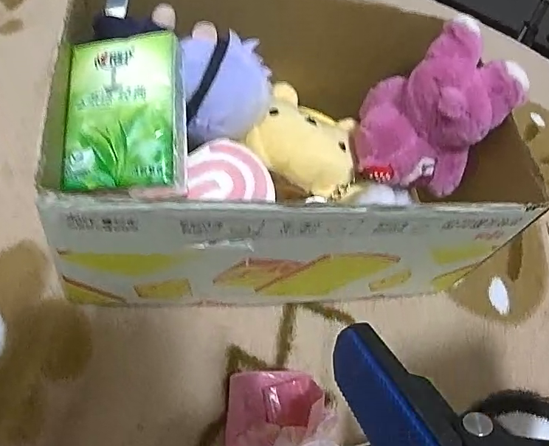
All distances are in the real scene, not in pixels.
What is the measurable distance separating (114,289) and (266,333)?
3.53 inches

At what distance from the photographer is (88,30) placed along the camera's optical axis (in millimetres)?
218

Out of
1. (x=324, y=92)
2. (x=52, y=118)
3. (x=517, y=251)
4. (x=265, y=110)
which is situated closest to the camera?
(x=52, y=118)

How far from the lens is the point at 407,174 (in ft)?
0.857

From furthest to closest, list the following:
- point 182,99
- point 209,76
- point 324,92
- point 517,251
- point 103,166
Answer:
point 517,251
point 324,92
point 209,76
point 182,99
point 103,166

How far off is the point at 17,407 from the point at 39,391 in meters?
0.015

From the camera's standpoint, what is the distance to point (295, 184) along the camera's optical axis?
274 millimetres

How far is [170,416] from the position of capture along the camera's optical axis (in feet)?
0.696

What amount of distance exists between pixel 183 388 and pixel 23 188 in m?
0.156

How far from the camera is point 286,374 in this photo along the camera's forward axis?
0.732 ft

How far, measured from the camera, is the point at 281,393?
0.706 feet

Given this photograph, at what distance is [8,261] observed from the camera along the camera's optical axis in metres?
0.224

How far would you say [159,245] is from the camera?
173 mm

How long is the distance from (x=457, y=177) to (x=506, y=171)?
3.4cm

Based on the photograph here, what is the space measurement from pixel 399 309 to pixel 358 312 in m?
0.031

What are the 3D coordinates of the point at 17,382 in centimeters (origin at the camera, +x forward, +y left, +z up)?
(19.3, 12.4, -8.4)

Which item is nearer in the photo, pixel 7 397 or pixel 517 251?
pixel 7 397

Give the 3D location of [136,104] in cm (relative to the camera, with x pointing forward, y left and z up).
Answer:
(18.6, 5.9, 5.2)

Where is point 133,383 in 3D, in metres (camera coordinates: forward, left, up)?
(0.215, 0.068, -0.083)

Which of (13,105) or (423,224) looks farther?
(13,105)

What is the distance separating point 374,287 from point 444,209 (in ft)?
0.299

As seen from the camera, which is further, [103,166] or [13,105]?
[13,105]

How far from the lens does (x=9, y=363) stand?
0.197 meters
